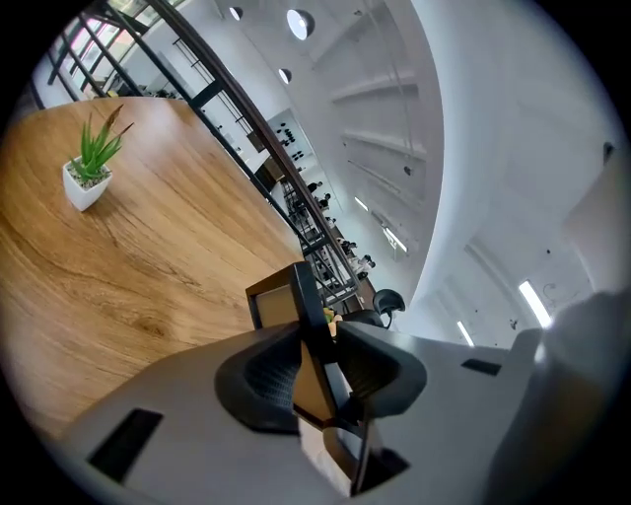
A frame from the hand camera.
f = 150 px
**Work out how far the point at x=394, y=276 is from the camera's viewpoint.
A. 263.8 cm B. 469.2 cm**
B. 469.2 cm

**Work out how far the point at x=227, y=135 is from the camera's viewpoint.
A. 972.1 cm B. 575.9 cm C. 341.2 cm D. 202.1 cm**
C. 341.2 cm

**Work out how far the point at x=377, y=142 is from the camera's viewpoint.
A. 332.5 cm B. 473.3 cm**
A. 332.5 cm

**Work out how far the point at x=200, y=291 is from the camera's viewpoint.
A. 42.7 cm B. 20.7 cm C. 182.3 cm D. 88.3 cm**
B. 20.7 cm

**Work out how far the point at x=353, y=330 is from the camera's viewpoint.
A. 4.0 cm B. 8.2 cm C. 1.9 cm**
B. 8.2 cm

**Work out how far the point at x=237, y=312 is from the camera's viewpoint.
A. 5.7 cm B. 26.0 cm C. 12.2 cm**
B. 26.0 cm

